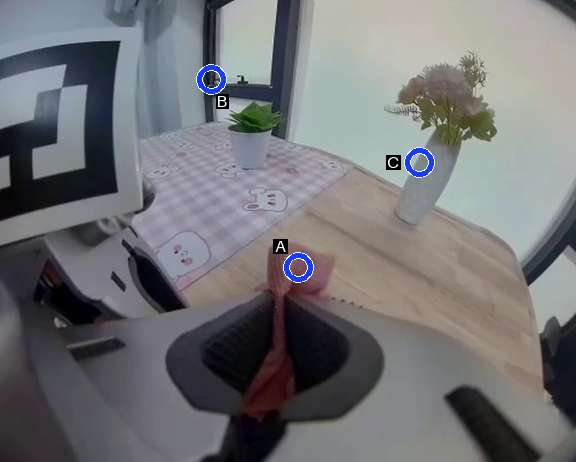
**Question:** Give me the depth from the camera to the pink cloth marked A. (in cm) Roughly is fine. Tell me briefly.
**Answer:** About 10 centimeters from the camera.

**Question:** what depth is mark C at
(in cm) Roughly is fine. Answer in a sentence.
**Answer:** I'd say 27 centimeters.

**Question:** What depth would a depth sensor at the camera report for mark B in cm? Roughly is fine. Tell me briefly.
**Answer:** Estimated at 113 centimeters.

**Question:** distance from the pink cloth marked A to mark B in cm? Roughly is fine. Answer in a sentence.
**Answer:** They're about 186 centimeters apart.

